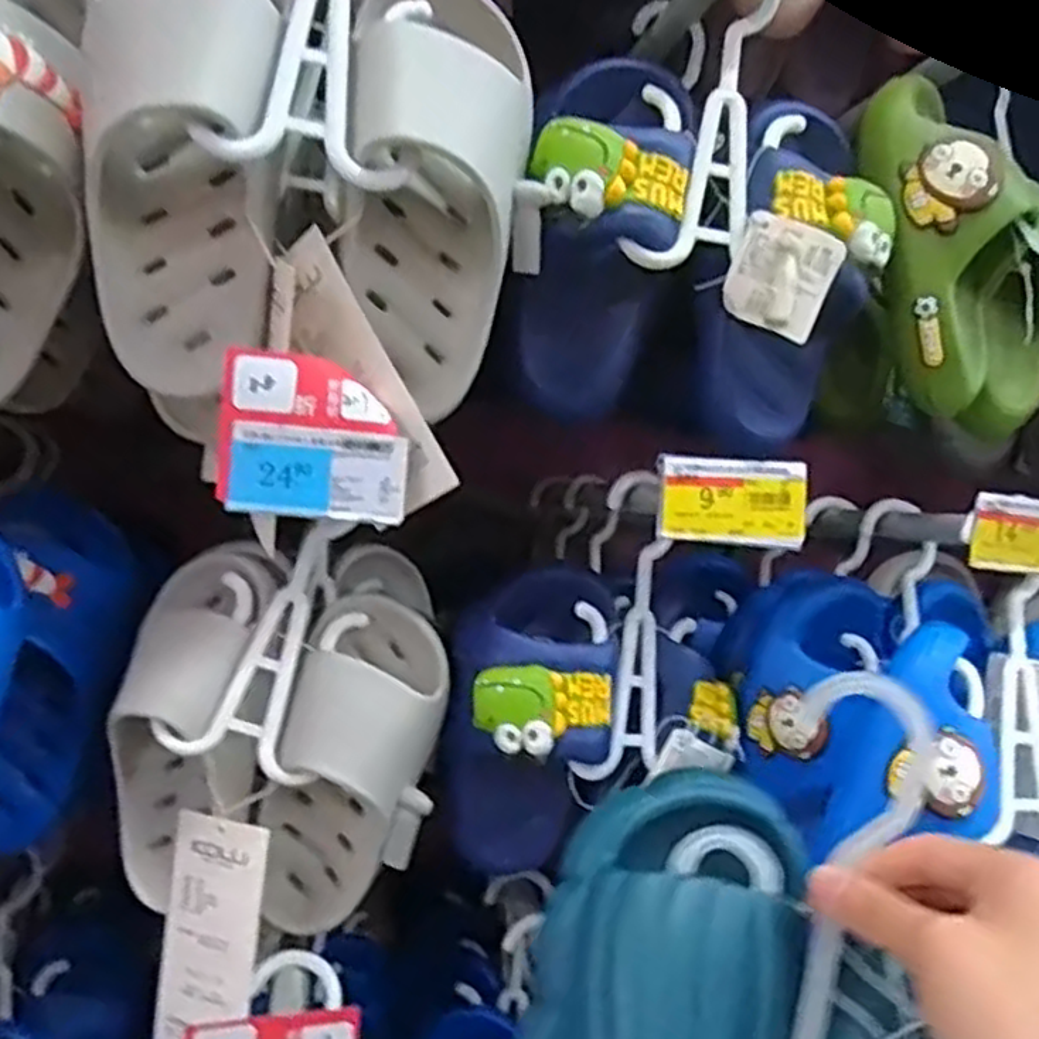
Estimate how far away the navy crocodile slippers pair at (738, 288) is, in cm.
47.9
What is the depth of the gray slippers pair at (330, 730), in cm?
53.7
